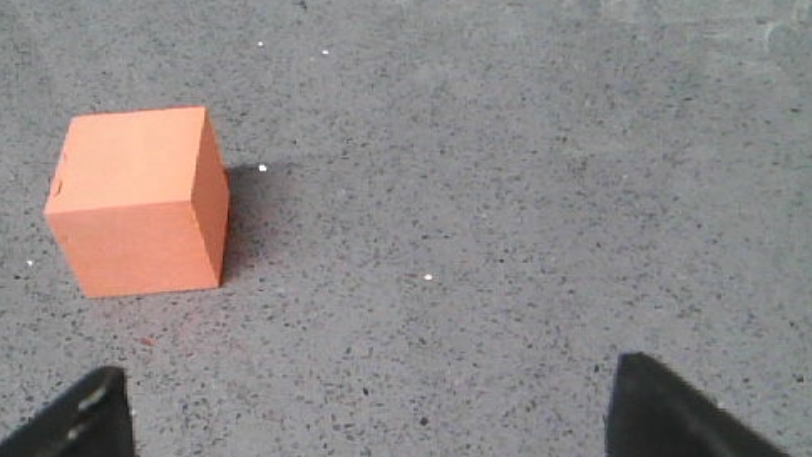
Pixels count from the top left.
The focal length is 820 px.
Q1. Tell me the along-axis distance from the gripper's tips to the orange cube. Tell me briefly.
A1. The approach depth from the fingertips to the orange cube is about 0.214 meters.

Q2. Left of the end effector or right of it, where's the orange cube? Tell me briefly.
A2. With respect to the fingers, the orange cube is located on the left.

